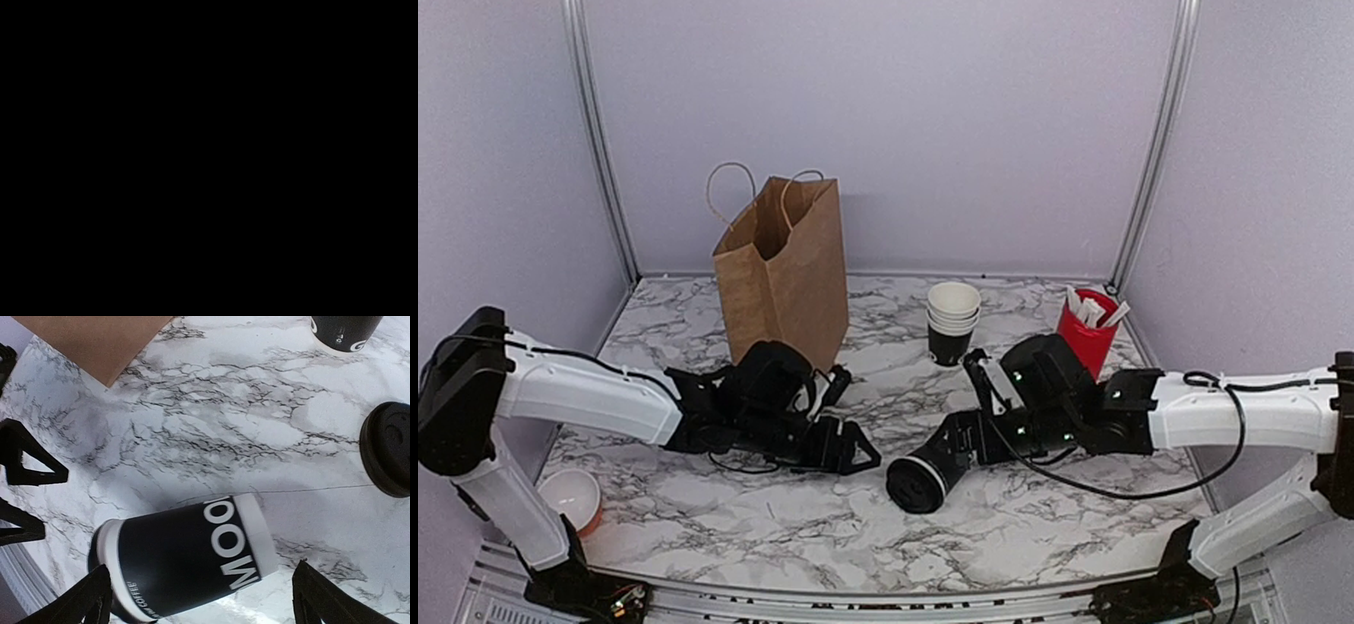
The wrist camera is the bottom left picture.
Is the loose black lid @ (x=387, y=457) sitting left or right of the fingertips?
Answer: right
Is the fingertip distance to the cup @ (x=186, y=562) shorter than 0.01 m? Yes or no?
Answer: No.
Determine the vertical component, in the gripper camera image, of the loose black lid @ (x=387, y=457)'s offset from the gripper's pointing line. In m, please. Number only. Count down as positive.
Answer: -0.037
